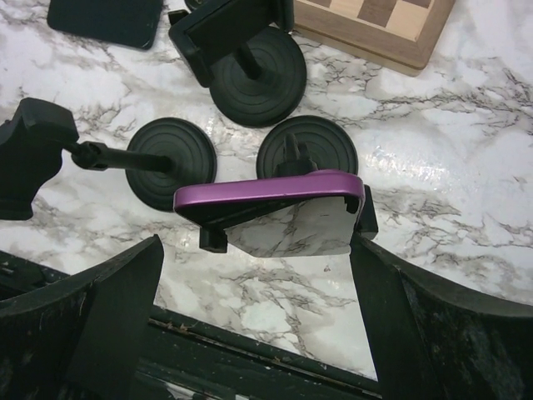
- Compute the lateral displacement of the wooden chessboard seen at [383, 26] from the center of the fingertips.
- Right by 0.124 m
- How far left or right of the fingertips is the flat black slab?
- Left by 0.192 m
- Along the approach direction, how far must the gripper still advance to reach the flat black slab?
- 0.347 m
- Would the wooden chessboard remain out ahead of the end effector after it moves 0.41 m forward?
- No
